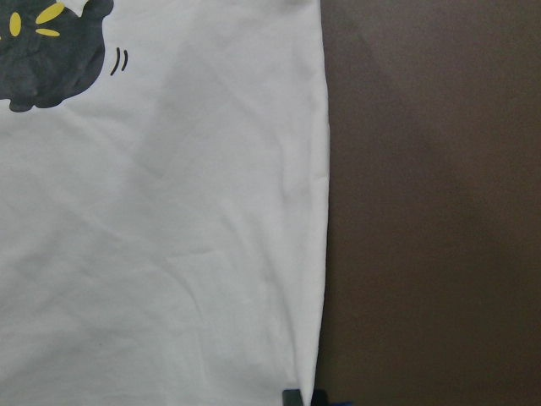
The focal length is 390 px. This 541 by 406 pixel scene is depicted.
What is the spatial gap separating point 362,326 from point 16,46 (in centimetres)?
33.9

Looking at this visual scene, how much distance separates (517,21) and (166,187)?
9.79 inches

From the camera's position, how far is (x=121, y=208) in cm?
28.6

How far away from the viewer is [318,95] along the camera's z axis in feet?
0.834

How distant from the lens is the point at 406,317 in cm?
24.2

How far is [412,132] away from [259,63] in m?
0.112

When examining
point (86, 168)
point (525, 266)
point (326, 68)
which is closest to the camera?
point (525, 266)

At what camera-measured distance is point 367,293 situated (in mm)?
247

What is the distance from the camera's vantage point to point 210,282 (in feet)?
0.876

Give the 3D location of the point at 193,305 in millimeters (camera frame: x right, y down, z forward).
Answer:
(-54, 72, 270)

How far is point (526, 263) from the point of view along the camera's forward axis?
0.228 metres

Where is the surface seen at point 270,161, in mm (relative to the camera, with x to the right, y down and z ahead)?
(-1, -27, 260)

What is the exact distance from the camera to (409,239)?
0.243 meters

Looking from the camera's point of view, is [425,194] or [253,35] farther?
[253,35]

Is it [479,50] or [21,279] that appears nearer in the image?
[479,50]

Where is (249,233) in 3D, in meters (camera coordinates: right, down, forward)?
(-0.014, 0.021, 0.258)

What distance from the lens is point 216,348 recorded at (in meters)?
0.259

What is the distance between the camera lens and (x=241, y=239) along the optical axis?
260 mm

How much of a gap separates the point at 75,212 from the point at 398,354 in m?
0.247

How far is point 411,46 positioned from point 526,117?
81 mm

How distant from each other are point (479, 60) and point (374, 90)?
6.4 centimetres

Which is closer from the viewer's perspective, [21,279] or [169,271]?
[169,271]

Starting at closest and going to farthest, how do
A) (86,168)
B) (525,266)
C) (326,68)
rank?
1. (525,266)
2. (326,68)
3. (86,168)
